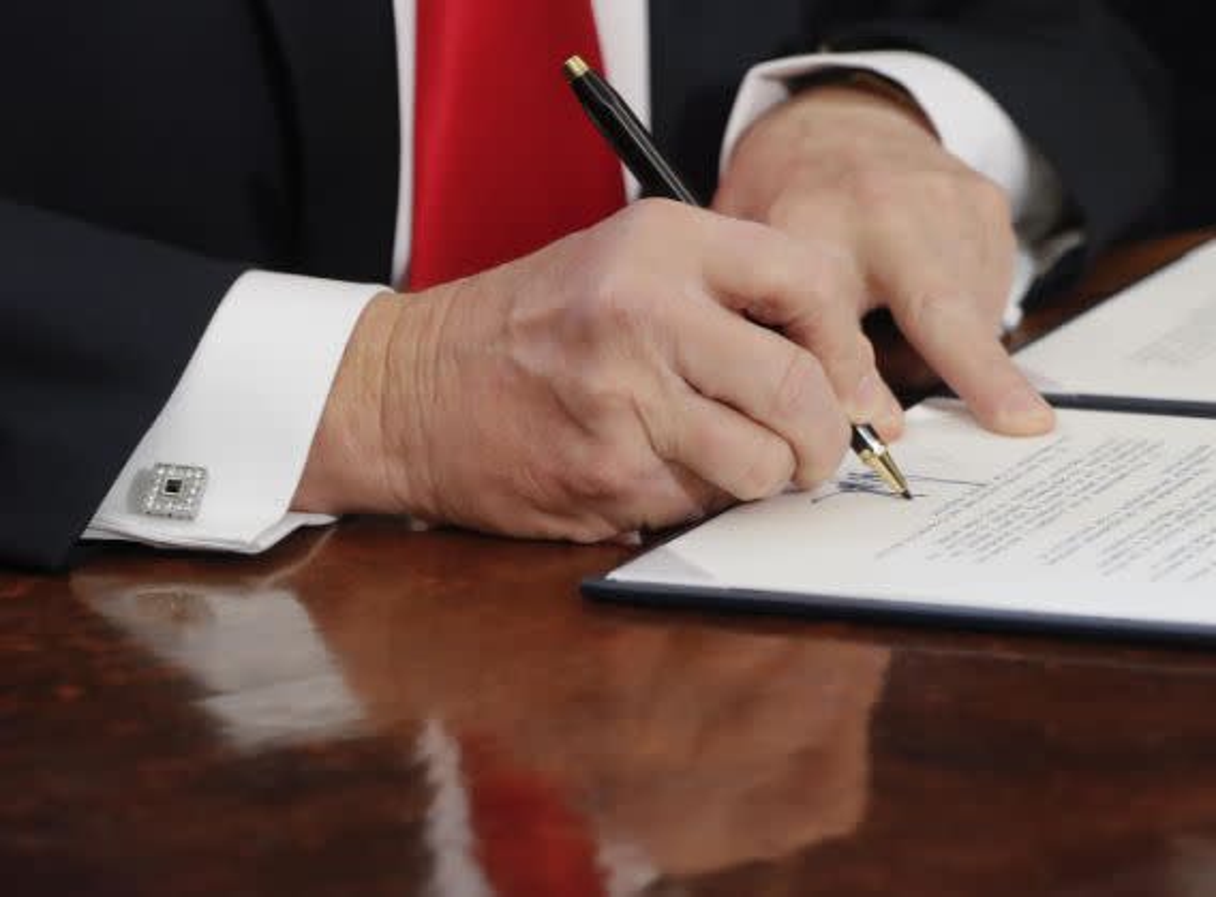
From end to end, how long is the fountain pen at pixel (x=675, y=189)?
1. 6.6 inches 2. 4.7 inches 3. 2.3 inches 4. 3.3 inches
2. 4.7 inches
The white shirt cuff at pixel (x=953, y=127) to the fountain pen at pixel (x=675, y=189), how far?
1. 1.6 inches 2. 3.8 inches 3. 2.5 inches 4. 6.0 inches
4. 6.0 inches
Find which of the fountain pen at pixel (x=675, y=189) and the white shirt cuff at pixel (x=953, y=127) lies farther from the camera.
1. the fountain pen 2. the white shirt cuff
2. the white shirt cuff
